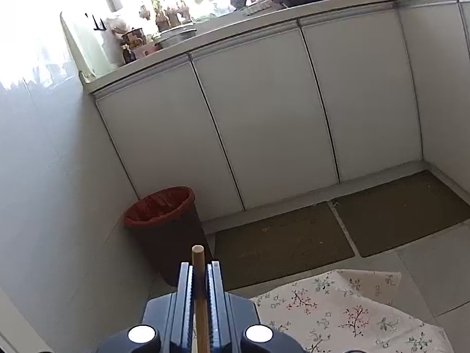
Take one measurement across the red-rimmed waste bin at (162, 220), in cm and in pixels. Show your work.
Physical span ≈ 23.0 cm
Edge pixels: (143, 252), (198, 216)
Span in the image = √((198 - 143)² + (252 - 216)²) = 66 px
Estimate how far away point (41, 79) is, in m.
0.827
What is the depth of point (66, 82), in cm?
96.4
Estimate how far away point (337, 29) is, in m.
0.915
